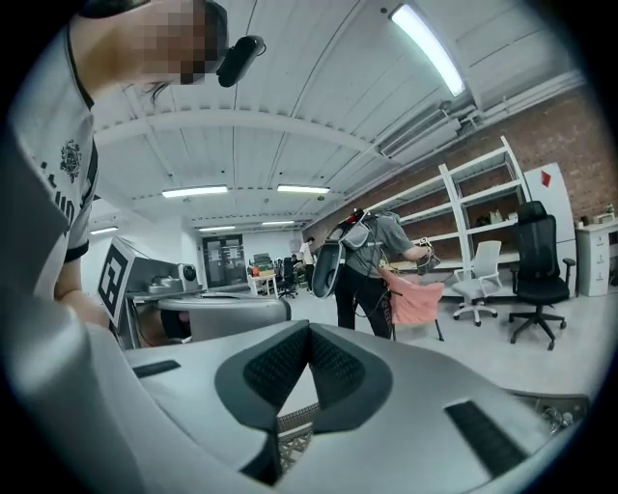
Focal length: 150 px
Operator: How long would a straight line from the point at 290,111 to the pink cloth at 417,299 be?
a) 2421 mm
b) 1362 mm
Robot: a
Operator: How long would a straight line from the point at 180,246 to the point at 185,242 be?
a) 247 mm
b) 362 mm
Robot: b
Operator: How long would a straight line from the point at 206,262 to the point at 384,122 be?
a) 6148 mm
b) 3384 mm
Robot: a
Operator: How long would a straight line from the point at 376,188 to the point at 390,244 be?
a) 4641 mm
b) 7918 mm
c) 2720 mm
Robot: c
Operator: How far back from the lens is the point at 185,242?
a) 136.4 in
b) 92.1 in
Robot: a
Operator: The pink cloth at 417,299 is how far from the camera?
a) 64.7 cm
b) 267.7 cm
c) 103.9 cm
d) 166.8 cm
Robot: c
